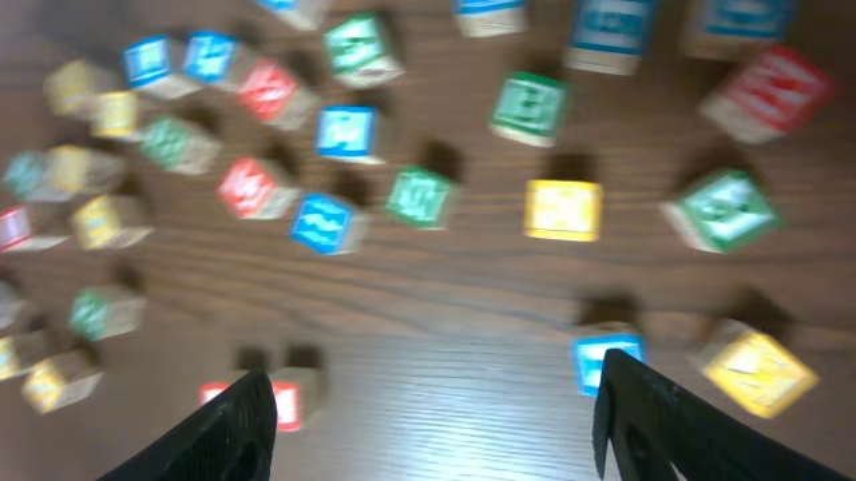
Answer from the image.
Taking x as the pixel column, increasing rightward, which object would argmin over x return: the blue-faced cube @ <328, 227> or the block @ <768, 99>?
=> the blue-faced cube
If the camera rolled a full turn around its lens axis, which side of the image would the block @ <768, 99> be on, right or left?
=> right
For someone being photographed and looking back at this camera, is the yellow cube @ <563, 201> on their left or right?
=> left
If a robot misplaced the blue-faced cube @ <328, 227> onto the yellow cube @ <563, 201>'s location, which direction in the image fixes it, right or left?
=> left
